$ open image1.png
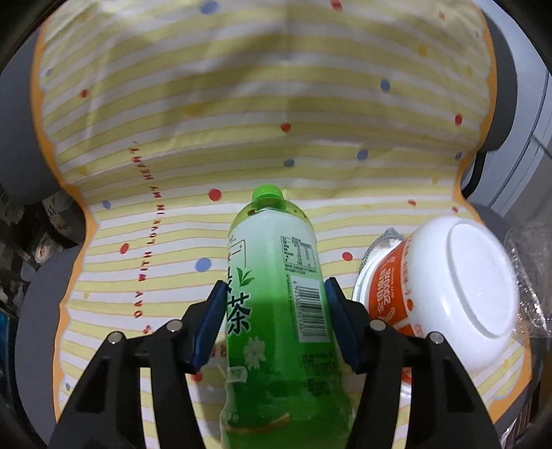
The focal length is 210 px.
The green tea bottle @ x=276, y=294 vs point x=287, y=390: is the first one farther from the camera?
yes
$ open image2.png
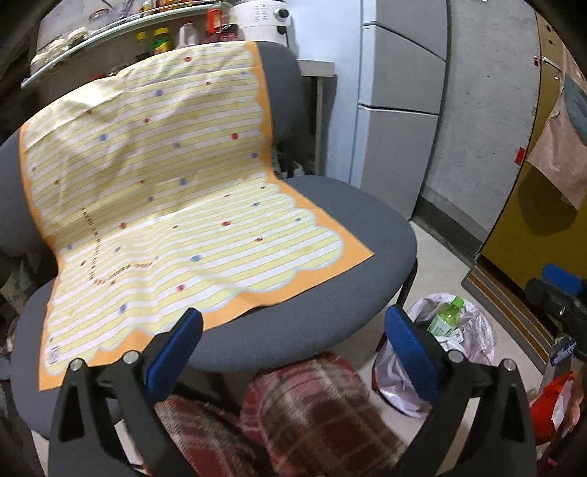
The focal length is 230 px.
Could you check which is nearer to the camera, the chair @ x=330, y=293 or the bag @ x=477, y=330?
chair
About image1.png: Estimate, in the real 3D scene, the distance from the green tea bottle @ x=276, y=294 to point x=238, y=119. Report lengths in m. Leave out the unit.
0.145
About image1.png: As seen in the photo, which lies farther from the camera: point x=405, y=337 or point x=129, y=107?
point x=129, y=107
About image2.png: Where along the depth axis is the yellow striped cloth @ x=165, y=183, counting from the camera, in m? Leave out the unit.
0.395
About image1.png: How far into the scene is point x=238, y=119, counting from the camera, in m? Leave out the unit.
0.162
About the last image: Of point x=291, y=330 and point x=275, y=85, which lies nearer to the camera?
point x=291, y=330
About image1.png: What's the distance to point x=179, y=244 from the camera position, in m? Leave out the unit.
0.196
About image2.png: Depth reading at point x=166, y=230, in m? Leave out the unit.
0.371
